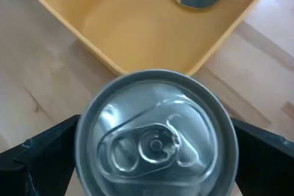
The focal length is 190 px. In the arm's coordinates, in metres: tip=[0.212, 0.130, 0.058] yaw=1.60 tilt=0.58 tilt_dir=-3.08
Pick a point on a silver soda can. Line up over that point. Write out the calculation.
Silver soda can: pixel (155, 143)
Where the gripper would land: (155, 125)
Error right in the image ≈ -0.002 m
Error up in the image ≈ -0.009 m
Image right, in the arm's axes = (cos(yaw), sin(yaw)) = (cos(1.60), sin(1.60)) = (-0.029, 1.000)
Image up, in the arm's axes = (-sin(yaw), cos(yaw)) = (-1.000, -0.029)
Move = error right × image right + error up × image up = -0.002 × (-0.029, 1.000) + (-0.009) × (-1.000, -0.029) = (0.009, -0.002) m
New position = tip + move = (0.212, 0.130) + (0.009, -0.002) = (0.221, 0.128) m
Length of the move = √(0.009² + (-0.002)²) = 0.009 m
Already lined up (within 0.02 m)? 0.009 < 0.02, so yes
